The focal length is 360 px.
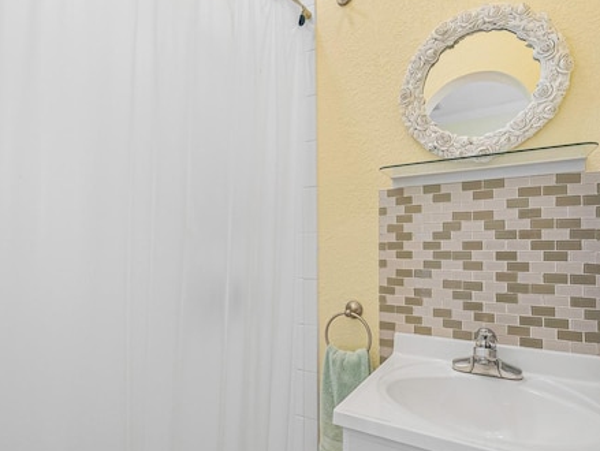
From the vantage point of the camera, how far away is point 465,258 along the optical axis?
1065 mm

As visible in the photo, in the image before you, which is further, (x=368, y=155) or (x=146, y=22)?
(x=368, y=155)

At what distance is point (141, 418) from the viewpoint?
74 centimetres

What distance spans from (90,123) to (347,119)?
0.88 meters

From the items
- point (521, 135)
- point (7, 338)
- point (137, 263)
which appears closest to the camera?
point (7, 338)

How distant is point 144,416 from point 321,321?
28.4 inches

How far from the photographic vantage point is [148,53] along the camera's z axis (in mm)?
806

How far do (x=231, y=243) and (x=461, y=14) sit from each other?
3.23 feet

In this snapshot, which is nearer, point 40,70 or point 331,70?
point 40,70

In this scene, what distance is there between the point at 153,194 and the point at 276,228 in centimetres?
47

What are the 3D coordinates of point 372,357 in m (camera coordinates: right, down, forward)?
(0.25, 0.46, 1.20)

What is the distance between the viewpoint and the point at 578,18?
989mm

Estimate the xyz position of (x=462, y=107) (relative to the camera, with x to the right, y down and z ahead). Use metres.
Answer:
(0.50, -0.36, 1.11)

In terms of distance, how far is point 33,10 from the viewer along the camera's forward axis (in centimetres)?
63

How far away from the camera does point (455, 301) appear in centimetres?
107

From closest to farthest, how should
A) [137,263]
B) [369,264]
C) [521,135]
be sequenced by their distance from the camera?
[137,263], [521,135], [369,264]

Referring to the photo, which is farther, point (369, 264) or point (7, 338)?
point (369, 264)

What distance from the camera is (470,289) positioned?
1049 mm

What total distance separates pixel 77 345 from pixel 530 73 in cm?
129

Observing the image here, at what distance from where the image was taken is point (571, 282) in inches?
36.4

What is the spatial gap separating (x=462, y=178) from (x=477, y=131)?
5.6 inches

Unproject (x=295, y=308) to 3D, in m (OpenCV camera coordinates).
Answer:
(-0.01, 0.31, 1.30)

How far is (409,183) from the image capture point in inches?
46.4
